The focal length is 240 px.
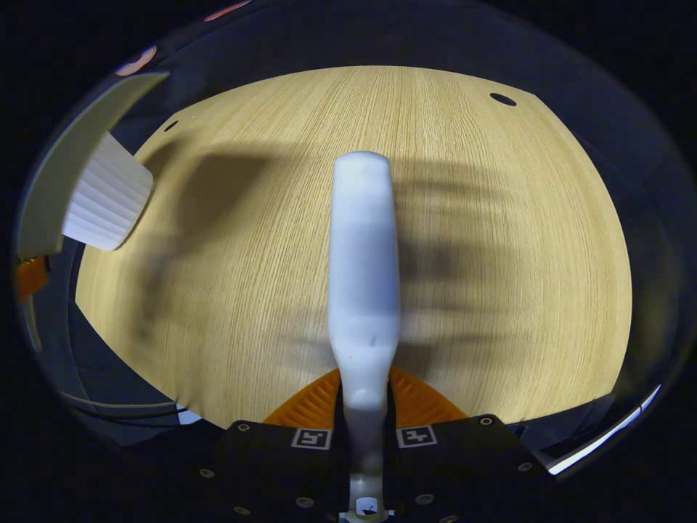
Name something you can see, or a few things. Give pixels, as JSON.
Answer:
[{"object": "small broom", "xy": [361, 269]}]

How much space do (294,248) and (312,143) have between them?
122 millimetres

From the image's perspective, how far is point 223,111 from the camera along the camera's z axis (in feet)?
0.84

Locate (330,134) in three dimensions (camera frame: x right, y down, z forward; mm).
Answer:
(-19, -143, 199)

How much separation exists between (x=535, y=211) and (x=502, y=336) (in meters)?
0.13

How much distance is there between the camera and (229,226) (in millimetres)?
188

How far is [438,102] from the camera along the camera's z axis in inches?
7.69

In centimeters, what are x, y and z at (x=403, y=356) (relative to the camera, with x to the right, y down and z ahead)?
(3.8, 7.5, 14.6)

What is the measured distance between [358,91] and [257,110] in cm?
13.6

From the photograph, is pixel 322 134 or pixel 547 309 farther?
pixel 322 134

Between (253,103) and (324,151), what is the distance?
0.19 m

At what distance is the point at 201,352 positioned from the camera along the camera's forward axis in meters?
0.16

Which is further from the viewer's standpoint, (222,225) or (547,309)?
(222,225)

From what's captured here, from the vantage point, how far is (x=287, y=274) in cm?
17.1

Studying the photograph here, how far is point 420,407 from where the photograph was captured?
8.4 centimetres

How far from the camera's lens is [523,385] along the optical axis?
12.3 centimetres

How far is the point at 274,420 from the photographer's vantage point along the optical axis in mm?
77
